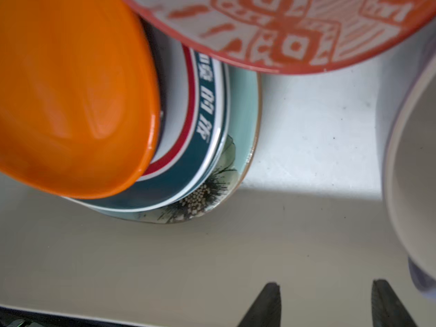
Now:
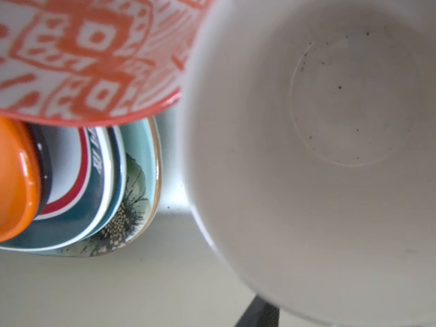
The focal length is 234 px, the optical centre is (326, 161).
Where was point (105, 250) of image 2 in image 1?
[182, 218]
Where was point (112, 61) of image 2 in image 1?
[288, 20]
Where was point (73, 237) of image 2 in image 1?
[161, 201]
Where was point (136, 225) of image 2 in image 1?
[218, 196]
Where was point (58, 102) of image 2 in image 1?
[258, 50]
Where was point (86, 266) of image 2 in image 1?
[160, 234]
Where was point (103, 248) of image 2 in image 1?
[181, 216]
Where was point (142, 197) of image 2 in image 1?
[228, 168]
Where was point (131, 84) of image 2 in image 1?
[322, 39]
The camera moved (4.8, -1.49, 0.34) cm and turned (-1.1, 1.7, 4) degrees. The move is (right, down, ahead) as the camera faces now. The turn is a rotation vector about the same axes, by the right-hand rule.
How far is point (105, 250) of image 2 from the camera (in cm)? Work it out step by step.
Same point in image 1: (182, 218)
Lens distortion: small, but non-square pixels can throw off triangulation
Depth by eye ≈ 16.0 cm
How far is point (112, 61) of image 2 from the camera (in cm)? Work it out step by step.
Same point in image 1: (288, 20)
Lens distortion: small, but non-square pixels can throw off triangulation
Depth by eye ≈ 7.2 cm
